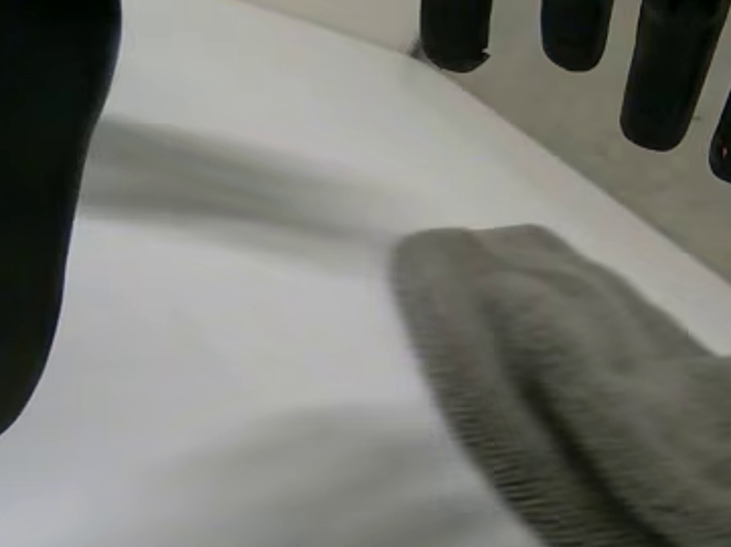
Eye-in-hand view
the surface at <314, 67> camera range: 729 millimeters
lens-to-surface at <434, 189> distance: 575 millimeters
camera depth of the surface at <699, 223>: 695 millimeters
the surface at <669, 177> observed depth: 721 millimeters
depth of the surface at <527, 104>: 846 millimeters
